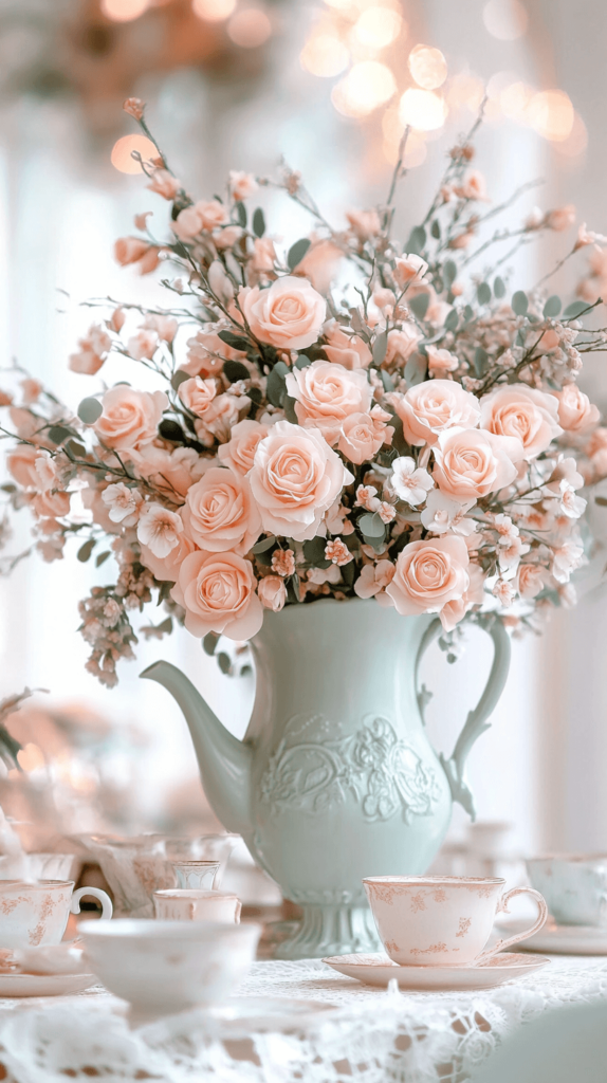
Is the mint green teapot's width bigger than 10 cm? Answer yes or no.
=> yes
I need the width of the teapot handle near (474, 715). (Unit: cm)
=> 6.2 cm
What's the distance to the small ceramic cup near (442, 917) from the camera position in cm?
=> Somewhere near 106.9 cm.
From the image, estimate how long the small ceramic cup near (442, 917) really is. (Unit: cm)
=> I'd guess 10.9 cm.
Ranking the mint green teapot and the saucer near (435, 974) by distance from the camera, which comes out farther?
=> The mint green teapot, I'd say.
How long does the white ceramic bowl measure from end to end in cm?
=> That's around 8.8 cm.
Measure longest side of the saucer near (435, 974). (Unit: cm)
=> About 13.9 cm, I think.
